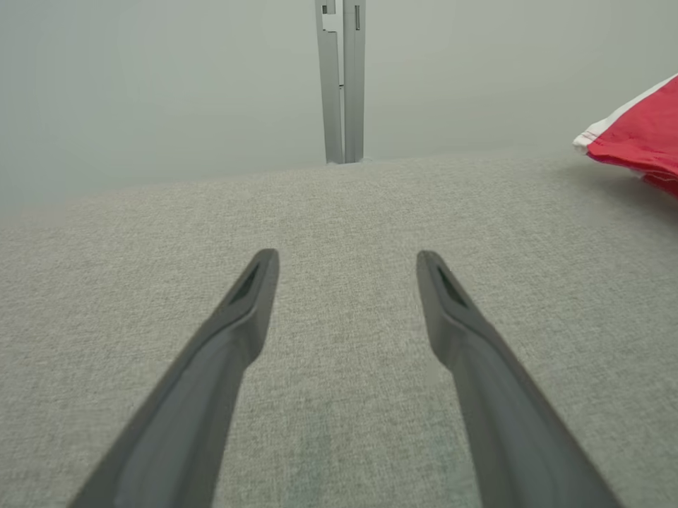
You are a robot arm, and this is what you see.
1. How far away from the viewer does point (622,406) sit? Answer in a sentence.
Seen from the camera, point (622,406) lies at a depth of 14.4 cm.
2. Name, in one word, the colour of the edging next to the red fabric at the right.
white
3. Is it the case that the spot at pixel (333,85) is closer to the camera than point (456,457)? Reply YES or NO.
NO
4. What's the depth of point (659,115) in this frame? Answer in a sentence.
In camera coordinates, point (659,115) has a depth of 26.5 cm.
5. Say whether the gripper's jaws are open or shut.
open
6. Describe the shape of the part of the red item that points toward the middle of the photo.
a pointed corner
